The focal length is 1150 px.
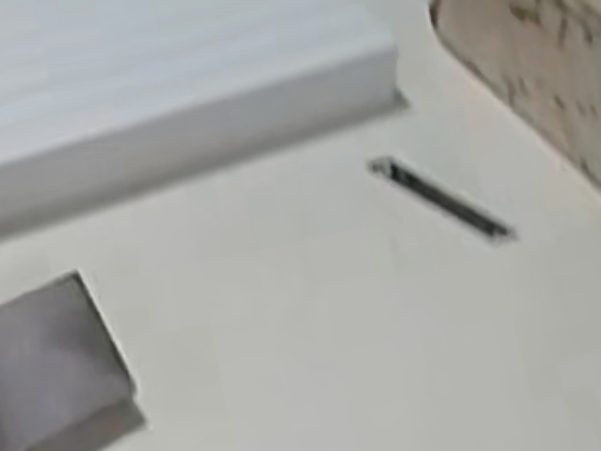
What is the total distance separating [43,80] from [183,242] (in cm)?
13.6

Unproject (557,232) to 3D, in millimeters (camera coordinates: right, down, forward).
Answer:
(155, 4, 697)

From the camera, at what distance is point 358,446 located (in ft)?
1.948

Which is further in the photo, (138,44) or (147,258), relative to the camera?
(138,44)

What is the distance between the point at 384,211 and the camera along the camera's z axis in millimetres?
697

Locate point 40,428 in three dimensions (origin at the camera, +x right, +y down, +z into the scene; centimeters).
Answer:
(-12.6, 9.8, 55.7)

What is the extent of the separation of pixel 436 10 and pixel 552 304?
241 millimetres

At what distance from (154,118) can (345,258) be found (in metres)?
0.139

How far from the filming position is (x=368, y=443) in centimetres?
59.5

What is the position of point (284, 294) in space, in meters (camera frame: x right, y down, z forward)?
(-0.009, 0.039, 0.647)

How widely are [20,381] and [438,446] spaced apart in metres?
0.214

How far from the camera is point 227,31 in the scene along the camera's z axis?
0.742 meters

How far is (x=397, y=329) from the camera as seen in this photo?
64.3 centimetres

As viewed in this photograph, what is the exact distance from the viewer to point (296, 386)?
613mm

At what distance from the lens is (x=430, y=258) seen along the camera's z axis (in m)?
0.677

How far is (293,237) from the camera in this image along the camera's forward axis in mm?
670

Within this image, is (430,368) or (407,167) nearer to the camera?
(430,368)

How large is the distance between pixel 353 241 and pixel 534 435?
0.504ft

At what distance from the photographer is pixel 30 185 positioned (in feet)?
2.192

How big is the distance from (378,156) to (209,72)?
117 millimetres

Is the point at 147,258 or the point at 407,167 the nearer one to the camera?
the point at 147,258
